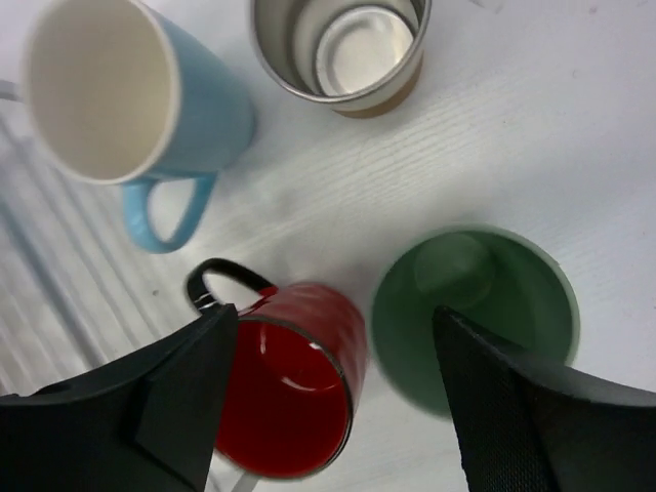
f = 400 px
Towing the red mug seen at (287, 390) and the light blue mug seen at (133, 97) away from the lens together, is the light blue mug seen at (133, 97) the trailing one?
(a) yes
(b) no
a
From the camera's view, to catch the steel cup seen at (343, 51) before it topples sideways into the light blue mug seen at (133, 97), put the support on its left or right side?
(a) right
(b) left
b
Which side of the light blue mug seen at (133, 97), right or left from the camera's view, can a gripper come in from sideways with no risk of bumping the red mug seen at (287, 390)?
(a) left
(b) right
a
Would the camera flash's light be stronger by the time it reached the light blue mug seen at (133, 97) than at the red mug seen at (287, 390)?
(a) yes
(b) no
a
